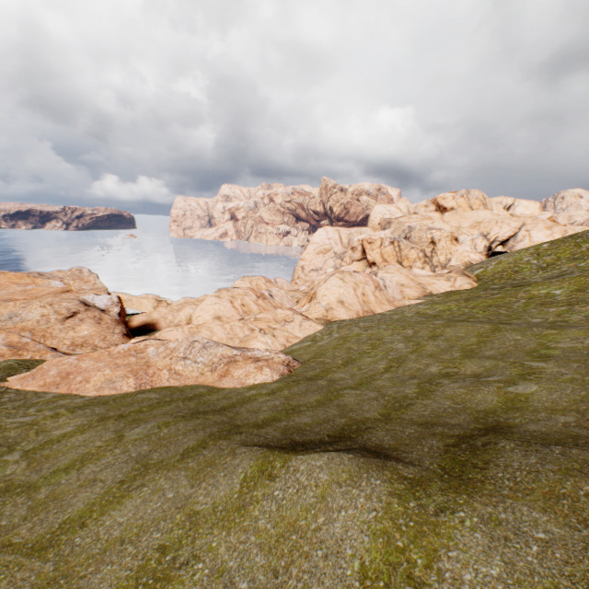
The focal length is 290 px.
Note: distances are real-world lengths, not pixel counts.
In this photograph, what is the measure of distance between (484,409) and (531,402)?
1633 millimetres

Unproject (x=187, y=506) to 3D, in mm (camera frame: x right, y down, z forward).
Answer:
(-2376, 4702, 6527)

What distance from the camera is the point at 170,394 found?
16.2m

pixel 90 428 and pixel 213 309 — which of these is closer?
pixel 90 428

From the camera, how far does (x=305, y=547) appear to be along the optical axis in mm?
4887

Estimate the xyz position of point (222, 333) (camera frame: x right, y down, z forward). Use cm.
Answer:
(-663, 359, 2702)

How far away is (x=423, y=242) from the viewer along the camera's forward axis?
234ft

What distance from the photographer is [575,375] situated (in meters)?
11.7

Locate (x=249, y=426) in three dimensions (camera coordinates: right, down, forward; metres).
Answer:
(-1.57, 4.64, 10.35)

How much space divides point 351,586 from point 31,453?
12.5m

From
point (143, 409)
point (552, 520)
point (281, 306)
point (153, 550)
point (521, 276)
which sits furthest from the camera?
point (521, 276)

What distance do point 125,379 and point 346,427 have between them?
1434cm

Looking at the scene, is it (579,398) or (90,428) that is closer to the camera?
(579,398)

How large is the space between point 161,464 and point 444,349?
1690 centimetres

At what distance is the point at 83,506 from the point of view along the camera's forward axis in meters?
7.42

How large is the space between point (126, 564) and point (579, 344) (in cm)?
2147

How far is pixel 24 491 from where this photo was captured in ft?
28.2

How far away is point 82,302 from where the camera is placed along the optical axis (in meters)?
34.7

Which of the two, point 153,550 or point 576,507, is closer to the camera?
point 576,507

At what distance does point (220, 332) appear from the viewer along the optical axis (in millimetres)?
27109

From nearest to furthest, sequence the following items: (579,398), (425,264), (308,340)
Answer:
(579,398)
(308,340)
(425,264)

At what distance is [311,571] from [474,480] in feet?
11.3

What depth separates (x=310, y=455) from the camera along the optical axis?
20.9 feet
